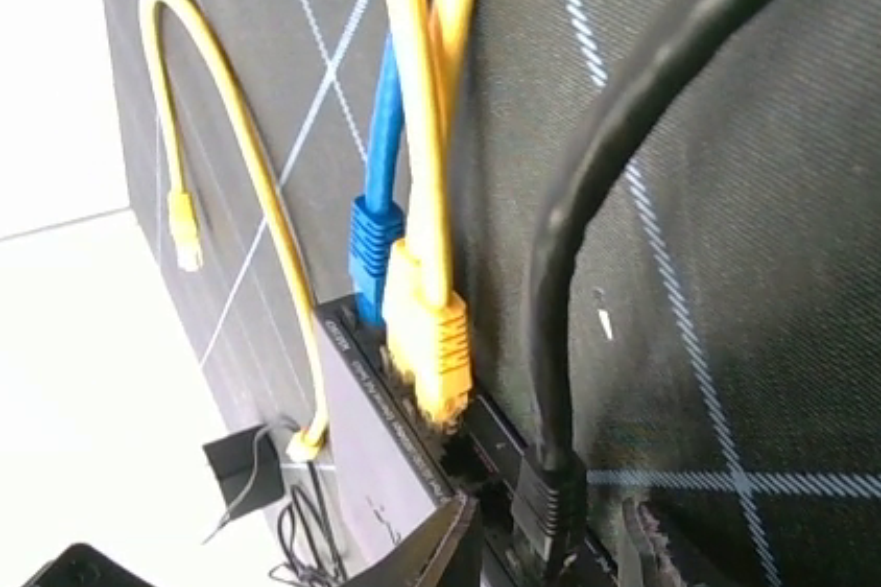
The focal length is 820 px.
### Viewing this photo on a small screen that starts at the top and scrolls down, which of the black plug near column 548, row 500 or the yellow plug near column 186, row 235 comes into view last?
the black plug

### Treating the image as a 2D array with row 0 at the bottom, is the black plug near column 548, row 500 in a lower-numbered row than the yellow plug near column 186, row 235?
yes

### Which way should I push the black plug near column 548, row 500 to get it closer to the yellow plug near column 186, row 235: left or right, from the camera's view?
left

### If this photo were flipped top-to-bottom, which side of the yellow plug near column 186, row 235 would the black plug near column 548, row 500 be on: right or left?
right

